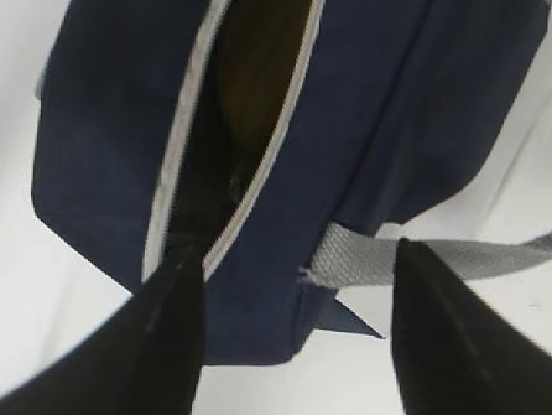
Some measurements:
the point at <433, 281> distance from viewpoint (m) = 0.100
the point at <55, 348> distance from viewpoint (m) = 0.497
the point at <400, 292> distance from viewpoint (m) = 0.112
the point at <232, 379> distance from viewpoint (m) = 0.428
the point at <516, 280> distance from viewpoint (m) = 0.349
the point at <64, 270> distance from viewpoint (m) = 0.498
